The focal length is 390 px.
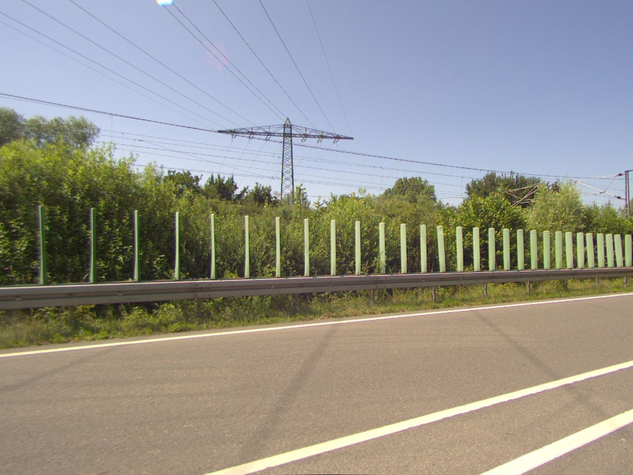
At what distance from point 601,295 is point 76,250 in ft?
44.9

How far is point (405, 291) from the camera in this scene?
394 inches

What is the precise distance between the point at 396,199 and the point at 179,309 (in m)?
48.5

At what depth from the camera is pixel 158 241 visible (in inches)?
369

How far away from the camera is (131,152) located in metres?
9.35

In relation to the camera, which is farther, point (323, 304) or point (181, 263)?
point (181, 263)

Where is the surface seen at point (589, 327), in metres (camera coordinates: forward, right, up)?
(6.87, 4.97, -1.56)

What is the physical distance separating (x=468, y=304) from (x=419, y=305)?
4.35 feet

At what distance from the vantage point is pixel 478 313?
8050 millimetres

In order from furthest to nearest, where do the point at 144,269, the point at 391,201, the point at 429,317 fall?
the point at 391,201 → the point at 144,269 → the point at 429,317

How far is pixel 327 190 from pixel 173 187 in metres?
4.37

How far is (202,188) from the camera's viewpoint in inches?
1565

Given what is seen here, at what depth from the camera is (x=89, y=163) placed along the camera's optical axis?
889 cm

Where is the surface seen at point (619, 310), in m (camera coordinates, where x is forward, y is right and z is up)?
(8.50, 6.84, -1.59)

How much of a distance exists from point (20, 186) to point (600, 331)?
449 inches

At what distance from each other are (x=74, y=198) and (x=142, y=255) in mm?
1805

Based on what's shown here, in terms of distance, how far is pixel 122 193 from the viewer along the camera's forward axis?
9093mm

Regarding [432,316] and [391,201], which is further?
[391,201]

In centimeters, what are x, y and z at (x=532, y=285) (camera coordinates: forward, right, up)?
(1223, 695, -149)

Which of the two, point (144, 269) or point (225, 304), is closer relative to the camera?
point (225, 304)

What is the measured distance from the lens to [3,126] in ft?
127

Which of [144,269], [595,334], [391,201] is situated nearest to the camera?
[595,334]

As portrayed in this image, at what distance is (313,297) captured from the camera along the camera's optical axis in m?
10.7
